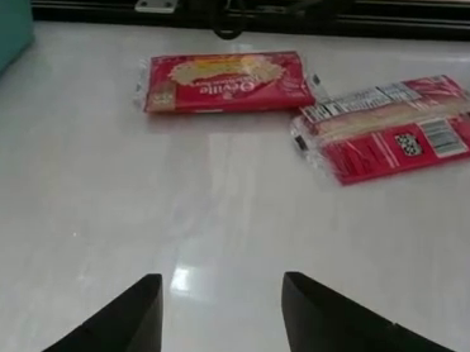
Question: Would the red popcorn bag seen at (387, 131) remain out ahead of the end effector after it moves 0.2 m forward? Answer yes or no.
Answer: yes

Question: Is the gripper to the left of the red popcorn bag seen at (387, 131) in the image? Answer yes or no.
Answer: yes

